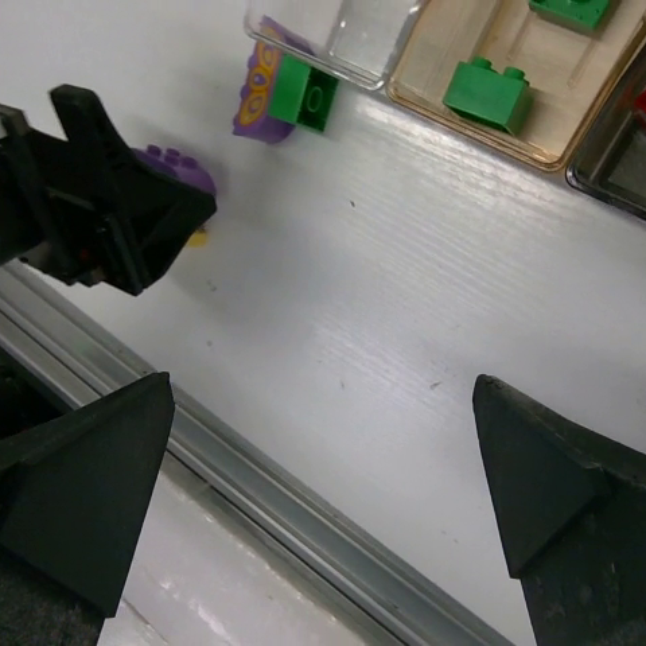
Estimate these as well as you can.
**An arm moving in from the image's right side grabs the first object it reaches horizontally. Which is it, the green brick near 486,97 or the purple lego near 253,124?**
the green brick

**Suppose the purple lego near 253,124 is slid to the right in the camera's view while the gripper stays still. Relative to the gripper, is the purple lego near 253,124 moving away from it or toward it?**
toward it

